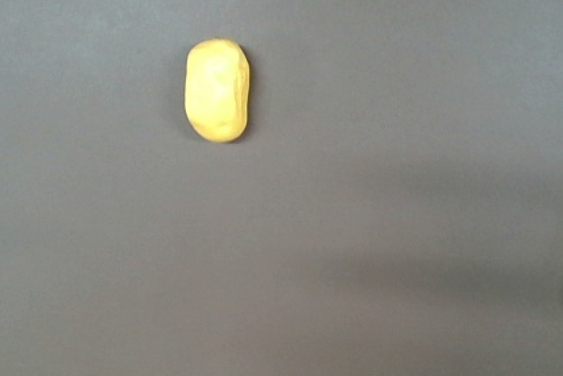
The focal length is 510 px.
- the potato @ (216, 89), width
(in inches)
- The potato @ (216, 89): about 2.3 inches.
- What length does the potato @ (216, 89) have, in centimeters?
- around 9.2 centimeters
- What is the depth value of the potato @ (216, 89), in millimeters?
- The potato @ (216, 89) sits about 461 millimeters away.
